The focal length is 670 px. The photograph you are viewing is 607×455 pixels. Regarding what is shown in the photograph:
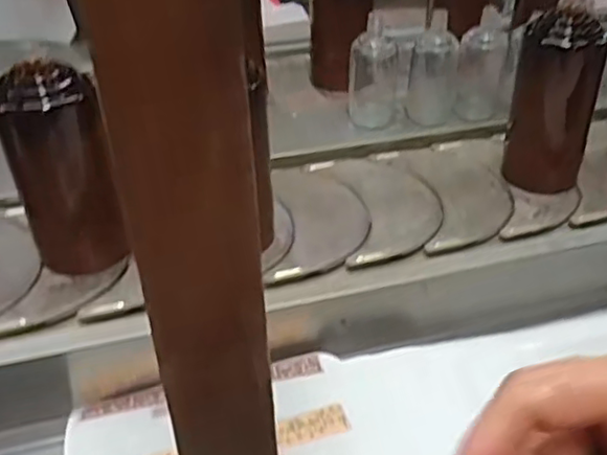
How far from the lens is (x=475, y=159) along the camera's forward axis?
0.732m

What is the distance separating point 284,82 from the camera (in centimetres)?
87.0

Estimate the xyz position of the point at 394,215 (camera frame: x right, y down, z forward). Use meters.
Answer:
(0.088, -0.011, 0.650)

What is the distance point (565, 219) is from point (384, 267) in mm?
197

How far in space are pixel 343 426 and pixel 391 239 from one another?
0.627 ft

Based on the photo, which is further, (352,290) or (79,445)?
(352,290)

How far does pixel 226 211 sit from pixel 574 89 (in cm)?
51.4

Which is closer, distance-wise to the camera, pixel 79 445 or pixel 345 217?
pixel 79 445

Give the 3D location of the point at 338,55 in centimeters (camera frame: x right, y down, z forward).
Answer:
(4.3, -20.9, 82.0)

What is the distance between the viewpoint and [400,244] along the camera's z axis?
0.611 metres

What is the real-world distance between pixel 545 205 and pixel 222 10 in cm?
54.0

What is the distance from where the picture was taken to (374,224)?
2.100 feet

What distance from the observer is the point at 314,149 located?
2.444 ft

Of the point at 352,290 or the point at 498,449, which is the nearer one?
the point at 498,449

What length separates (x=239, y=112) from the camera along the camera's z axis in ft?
0.642

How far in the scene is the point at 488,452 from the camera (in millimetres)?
197

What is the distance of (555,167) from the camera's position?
669 millimetres

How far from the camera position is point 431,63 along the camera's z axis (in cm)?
73.6

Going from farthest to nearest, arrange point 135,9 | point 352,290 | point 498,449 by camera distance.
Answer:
point 352,290
point 498,449
point 135,9

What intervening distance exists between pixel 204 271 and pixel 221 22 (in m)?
0.081

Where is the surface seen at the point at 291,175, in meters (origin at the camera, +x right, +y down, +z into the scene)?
(-0.012, -0.055, 0.713)

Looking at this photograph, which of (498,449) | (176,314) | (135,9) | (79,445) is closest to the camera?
(135,9)

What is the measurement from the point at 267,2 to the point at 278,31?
116 millimetres
